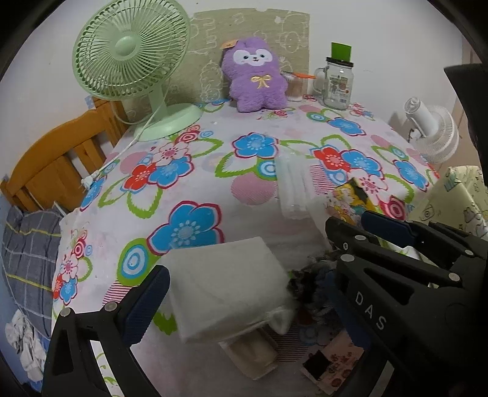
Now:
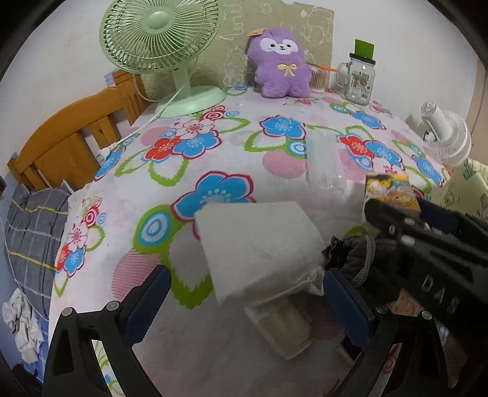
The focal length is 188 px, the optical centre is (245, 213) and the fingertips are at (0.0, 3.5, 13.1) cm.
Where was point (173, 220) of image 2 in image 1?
[149, 254]
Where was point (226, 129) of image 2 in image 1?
[199, 152]
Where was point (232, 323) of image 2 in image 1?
[204, 349]
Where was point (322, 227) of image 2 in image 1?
[291, 256]
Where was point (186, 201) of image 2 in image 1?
[160, 234]
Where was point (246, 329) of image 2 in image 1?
[218, 353]
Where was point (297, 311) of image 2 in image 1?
[264, 338]
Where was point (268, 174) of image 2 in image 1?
[236, 201]
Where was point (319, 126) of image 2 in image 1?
[293, 141]
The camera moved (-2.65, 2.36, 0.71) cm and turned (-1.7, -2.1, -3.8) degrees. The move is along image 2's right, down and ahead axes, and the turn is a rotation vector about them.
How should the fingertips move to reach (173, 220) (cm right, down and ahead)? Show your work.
In image 1: (149, 254)
Lens distortion: too large to triangulate
Estimated depth: about 17.3 cm
Right of the camera: about -7.1 cm
Down from the camera: about 0.7 cm
Offset = (right, down, depth) - fingertips = (-7.1, 0.7, 17.3) - (0.0, 3.5, 13.1) = (-7.1, -2.8, 4.2) cm
If I closed now, would that point be between the fingertips? no
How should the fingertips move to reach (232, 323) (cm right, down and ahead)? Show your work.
In image 1: (204, 349)
Lens distortion: too large to triangulate
Estimated depth: about 11.8 cm
Right of the camera: about -1.0 cm
Down from the camera: about 7.9 cm
Offset = (right, down, depth) - fingertips = (-1.0, 7.9, 11.8) - (0.0, 3.5, 13.1) = (-1.0, 4.4, -1.3) cm
If I closed now, would that point be between the fingertips? no
